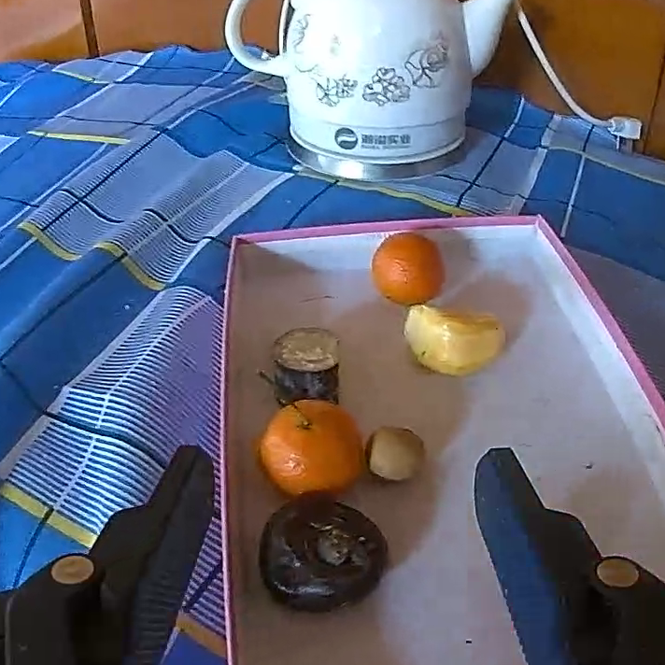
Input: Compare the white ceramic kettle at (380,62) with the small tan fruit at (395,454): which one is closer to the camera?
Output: small tan fruit
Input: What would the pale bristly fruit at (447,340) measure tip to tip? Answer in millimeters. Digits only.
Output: 47
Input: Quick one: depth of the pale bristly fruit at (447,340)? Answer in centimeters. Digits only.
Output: 26
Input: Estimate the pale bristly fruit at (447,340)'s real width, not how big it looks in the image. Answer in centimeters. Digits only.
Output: 3
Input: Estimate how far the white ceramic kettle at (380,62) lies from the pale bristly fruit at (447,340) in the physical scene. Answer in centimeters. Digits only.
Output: 22
